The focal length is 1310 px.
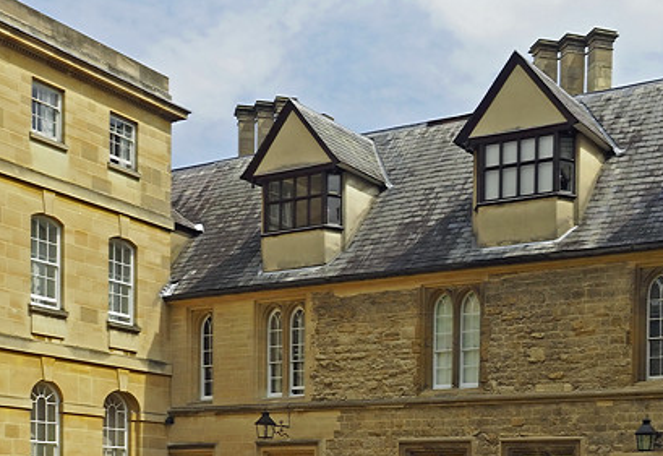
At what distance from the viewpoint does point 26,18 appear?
30.4 m

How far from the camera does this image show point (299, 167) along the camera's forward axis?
32736mm

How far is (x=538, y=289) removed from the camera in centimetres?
2842

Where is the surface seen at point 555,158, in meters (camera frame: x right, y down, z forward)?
(4.94, -1.54, 28.80)

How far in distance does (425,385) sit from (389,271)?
275 cm

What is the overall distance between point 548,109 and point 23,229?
39.3 ft

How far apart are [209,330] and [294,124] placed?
5770 millimetres

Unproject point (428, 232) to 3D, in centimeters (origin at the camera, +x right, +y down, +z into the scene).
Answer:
(230, 11, 3103)

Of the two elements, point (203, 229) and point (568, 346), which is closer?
point (568, 346)

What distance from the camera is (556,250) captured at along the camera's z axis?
28.0 m

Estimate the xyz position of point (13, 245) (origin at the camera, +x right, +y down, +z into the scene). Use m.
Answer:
(-6.96, 0.40, 29.41)

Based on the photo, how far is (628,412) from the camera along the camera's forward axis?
2675 cm

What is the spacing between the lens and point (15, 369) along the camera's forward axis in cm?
2923

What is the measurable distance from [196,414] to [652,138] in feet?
43.4

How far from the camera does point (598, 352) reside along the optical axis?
2731cm

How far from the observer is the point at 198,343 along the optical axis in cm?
3414

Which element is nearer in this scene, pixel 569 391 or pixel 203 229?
pixel 569 391

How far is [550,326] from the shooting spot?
2809 centimetres

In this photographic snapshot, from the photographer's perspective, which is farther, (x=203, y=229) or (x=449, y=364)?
(x=203, y=229)

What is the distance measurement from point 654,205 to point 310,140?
9103mm

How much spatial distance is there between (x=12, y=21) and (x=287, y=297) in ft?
29.7
